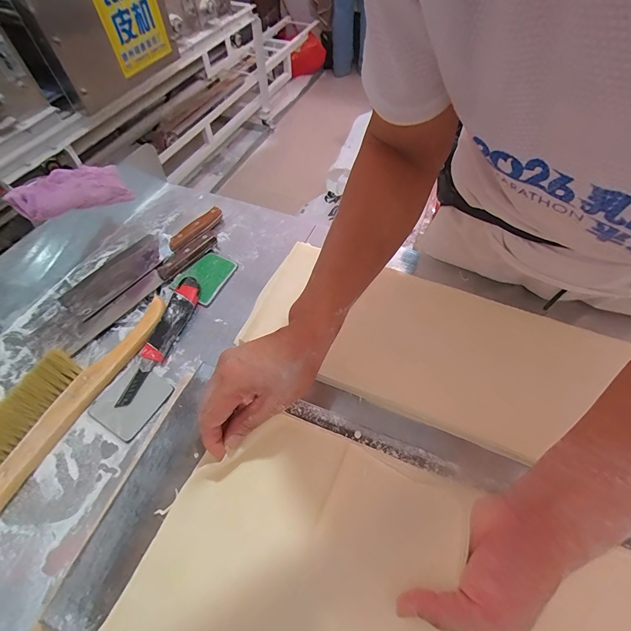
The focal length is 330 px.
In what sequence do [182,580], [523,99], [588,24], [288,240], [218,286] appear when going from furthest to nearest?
[288,240] → [218,286] → [182,580] → [523,99] → [588,24]

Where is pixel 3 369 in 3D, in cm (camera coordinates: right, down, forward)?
(-44.4, 7.7, 46.7)

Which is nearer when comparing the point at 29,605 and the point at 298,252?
the point at 29,605

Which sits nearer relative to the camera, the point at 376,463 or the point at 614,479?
the point at 614,479

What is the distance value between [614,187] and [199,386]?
43.1cm

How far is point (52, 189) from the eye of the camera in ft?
1.662

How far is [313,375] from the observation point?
1.057 ft

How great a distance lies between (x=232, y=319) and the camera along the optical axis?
0.518m

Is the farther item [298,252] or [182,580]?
[298,252]

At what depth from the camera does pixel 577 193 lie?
0.245m

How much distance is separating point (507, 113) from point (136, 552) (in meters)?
0.488

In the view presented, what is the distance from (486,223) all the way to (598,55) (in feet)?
0.997

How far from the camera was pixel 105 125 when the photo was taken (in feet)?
4.748

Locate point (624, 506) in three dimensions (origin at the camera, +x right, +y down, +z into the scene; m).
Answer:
(0.219, 0.136, 0.233)

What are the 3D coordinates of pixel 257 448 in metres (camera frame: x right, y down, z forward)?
(-0.064, 0.146, 0.361)

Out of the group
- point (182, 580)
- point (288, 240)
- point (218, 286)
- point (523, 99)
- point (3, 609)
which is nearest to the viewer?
point (523, 99)

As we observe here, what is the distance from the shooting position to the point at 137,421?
0.426m

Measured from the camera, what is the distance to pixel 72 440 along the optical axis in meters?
0.415

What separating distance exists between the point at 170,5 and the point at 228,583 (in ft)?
7.162

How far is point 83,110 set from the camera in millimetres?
1314

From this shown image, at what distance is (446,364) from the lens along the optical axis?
1.520 feet

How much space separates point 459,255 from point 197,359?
0.448 metres

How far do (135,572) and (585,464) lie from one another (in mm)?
392
